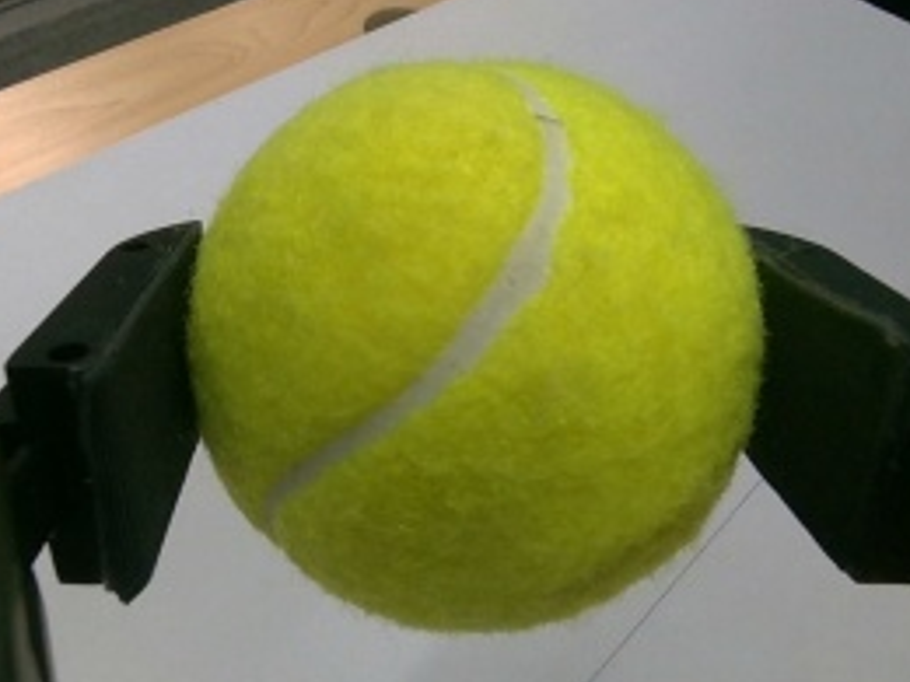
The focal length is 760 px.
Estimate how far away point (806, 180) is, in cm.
38.4
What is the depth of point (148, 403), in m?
0.085
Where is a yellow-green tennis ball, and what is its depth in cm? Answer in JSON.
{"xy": [477, 330], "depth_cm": 7.2}
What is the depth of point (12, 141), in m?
0.384
